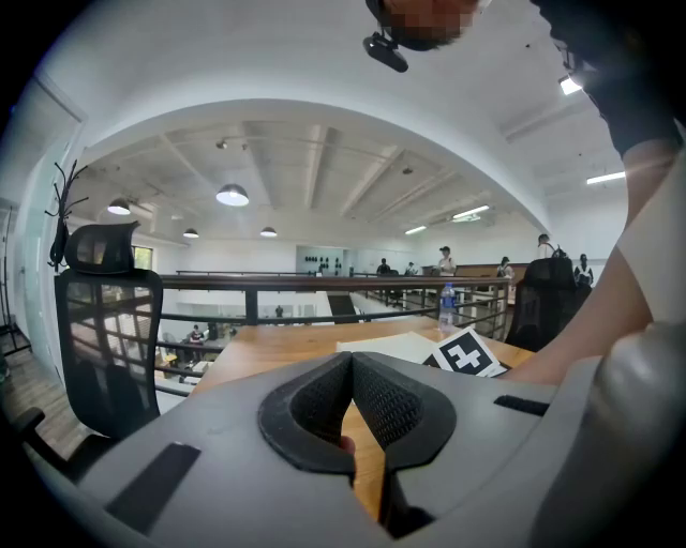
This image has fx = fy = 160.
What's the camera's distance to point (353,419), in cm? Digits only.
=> 24
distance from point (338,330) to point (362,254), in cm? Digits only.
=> 574
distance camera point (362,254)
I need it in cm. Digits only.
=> 631
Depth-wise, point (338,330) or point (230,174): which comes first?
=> point (338,330)
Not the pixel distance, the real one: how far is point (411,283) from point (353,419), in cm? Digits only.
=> 91
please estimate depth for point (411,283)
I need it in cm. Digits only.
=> 102
